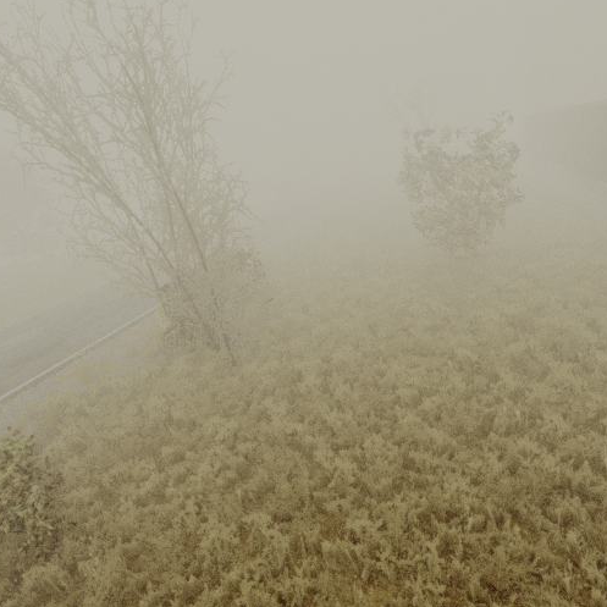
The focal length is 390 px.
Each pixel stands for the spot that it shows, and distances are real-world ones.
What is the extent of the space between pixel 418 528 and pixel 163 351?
33.8ft

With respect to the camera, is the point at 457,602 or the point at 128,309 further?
the point at 128,309

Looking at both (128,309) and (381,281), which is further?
(128,309)

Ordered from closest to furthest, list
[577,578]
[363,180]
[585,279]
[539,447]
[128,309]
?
[577,578]
[539,447]
[585,279]
[128,309]
[363,180]

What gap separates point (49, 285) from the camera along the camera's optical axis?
26238 millimetres

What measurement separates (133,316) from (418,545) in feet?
48.5

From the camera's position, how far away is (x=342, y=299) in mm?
15071

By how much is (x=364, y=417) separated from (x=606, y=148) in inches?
802

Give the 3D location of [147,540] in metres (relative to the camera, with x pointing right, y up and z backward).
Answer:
(-2.57, -3.91, -6.63)

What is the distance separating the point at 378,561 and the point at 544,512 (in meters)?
2.65

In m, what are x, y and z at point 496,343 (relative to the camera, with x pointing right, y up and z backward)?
(4.92, -1.02, -9.74)

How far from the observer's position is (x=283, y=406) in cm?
876

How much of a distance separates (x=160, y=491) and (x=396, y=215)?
76.2ft

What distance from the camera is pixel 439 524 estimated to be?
5.68 metres

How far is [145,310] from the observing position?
17.5 metres

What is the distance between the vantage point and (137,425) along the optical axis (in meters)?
9.63

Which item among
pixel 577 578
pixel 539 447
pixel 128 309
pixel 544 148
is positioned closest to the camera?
pixel 577 578

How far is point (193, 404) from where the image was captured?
9.41m

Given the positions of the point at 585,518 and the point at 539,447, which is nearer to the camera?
the point at 585,518

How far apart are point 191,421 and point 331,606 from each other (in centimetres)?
522

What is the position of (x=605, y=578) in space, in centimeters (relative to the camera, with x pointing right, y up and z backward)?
(386, -351, -488)

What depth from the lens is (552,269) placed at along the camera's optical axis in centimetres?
1404
